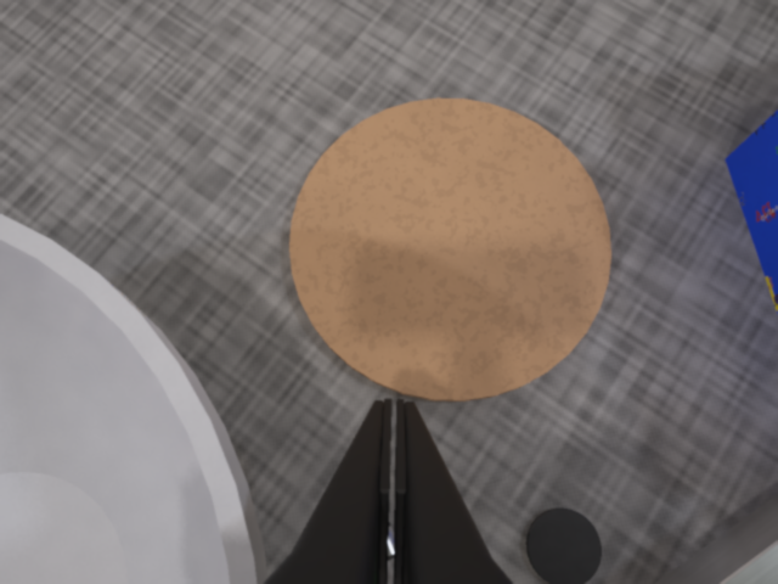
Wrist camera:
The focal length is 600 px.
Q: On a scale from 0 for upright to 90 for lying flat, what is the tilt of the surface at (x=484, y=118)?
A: 90 deg
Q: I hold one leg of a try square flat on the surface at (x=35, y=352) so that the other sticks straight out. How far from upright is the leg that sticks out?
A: 50 deg
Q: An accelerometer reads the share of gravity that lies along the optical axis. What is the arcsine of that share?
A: 74 deg
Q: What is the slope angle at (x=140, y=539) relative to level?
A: 38 deg
